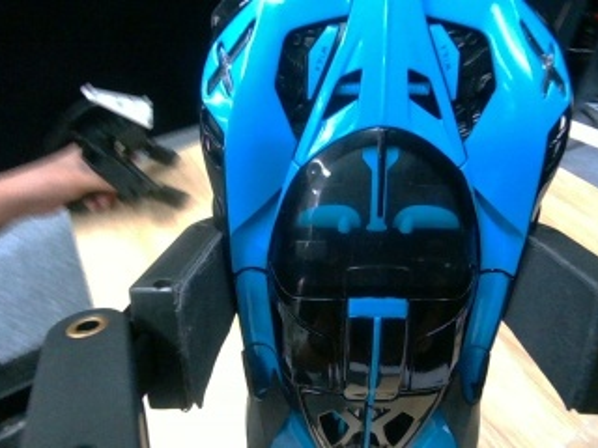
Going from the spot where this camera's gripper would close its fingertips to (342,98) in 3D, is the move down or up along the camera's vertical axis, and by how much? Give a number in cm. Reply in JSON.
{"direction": "up", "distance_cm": 2.8}

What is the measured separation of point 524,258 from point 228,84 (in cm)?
6.6

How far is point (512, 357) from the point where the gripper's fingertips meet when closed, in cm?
33.0

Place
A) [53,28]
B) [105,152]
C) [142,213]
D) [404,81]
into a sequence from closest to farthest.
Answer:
1. [404,81]
2. [105,152]
3. [142,213]
4. [53,28]

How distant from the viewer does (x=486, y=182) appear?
7.2 cm

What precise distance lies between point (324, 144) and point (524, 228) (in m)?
0.04

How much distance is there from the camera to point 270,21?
6.9 centimetres

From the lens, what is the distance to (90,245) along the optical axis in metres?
0.50

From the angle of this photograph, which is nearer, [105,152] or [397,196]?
[397,196]

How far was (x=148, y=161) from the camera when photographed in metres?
0.58

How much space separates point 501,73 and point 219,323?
7.0 cm

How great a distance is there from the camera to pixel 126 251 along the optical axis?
0.49 meters

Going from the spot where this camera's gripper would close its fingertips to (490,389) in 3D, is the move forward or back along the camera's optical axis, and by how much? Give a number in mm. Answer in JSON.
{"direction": "forward", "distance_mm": 232}

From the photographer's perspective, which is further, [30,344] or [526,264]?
[30,344]

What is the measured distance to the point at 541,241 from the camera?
0.249 ft

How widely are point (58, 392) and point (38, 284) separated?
1.41 metres

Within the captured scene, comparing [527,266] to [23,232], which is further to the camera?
[23,232]

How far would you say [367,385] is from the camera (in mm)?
83

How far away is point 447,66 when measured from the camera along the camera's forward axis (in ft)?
0.22

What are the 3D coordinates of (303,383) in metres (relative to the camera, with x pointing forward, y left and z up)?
(0.086, -0.001, -0.034)

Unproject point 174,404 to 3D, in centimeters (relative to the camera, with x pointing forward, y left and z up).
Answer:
(7.2, 2.1, -3.1)

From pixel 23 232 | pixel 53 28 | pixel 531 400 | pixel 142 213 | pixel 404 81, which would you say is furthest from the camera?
pixel 23 232

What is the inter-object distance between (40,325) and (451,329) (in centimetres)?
131.7

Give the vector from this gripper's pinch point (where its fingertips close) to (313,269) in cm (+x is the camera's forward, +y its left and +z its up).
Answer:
(-3.5, 1.4, -0.2)

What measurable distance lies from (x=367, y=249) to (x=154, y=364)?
42mm

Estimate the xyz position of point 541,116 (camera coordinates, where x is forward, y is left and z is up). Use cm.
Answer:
(6.8, -4.2, 1.9)

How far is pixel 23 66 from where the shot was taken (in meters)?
0.70
